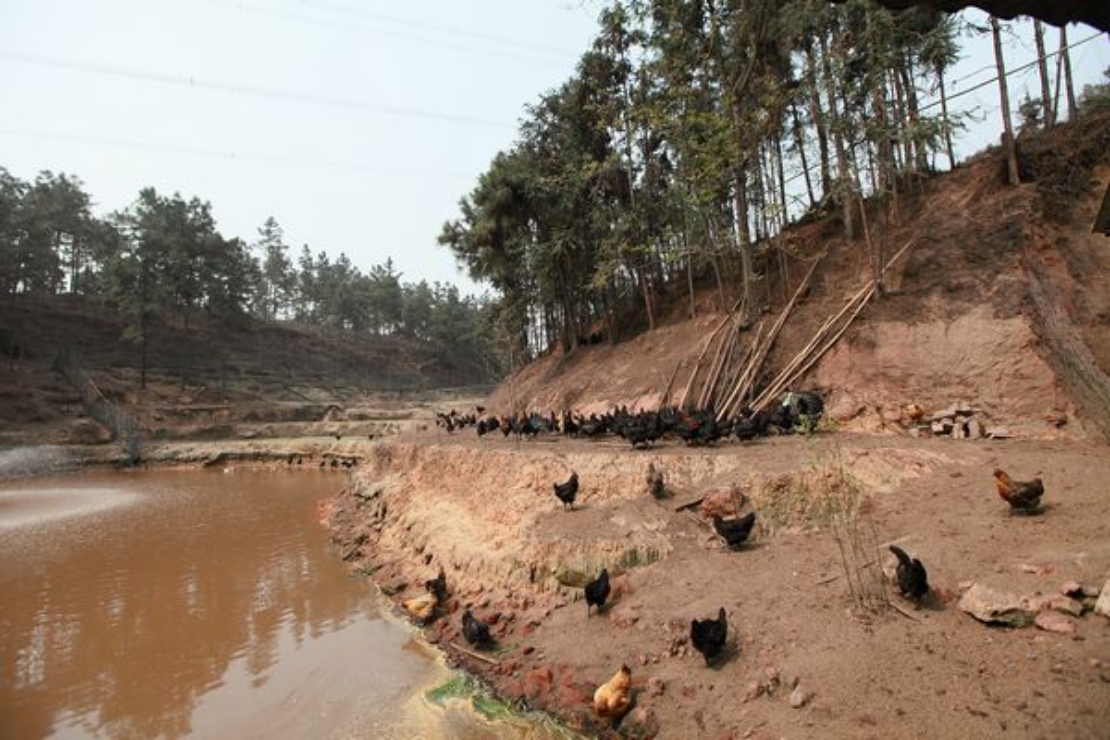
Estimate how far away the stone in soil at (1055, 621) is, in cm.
505.9
